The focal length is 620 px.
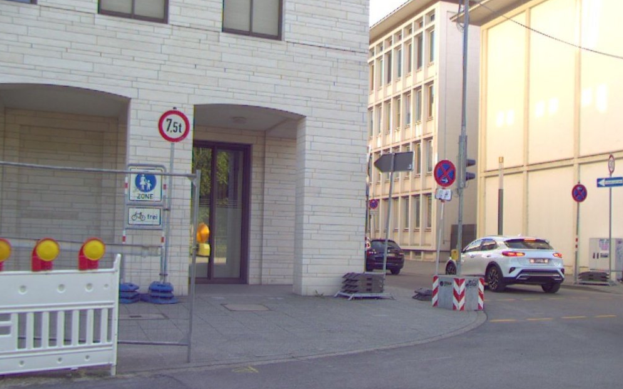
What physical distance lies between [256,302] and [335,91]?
16.3 ft

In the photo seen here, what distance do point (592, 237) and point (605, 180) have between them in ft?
10.1

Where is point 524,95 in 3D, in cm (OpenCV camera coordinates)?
(893, -397, 2633)

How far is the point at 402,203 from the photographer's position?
3990 centimetres

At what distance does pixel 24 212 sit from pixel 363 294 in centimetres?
773

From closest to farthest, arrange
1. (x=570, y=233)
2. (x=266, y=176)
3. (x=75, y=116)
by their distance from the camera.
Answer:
1. (x=75, y=116)
2. (x=266, y=176)
3. (x=570, y=233)

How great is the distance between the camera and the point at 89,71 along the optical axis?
37.6ft

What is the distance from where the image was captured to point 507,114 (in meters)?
27.3

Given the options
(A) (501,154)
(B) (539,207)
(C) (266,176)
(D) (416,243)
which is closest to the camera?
(C) (266,176)

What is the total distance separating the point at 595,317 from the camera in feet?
33.9

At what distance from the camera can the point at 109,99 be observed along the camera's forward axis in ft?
42.8

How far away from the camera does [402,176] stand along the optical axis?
39.8m

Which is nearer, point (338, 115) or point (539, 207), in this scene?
point (338, 115)

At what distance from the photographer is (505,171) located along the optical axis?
2725 centimetres

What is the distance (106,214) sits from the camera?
14200 millimetres

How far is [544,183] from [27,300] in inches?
898

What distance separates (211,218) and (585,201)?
48.2 ft

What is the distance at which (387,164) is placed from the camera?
1342 cm

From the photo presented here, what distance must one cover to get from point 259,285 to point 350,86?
462cm

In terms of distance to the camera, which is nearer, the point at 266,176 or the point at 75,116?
the point at 75,116

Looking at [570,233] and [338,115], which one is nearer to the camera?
[338,115]

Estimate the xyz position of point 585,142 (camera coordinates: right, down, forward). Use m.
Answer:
(10.09, -1.82, 23.15)

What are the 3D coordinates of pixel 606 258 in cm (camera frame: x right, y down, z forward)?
(1007, 211, 2136)
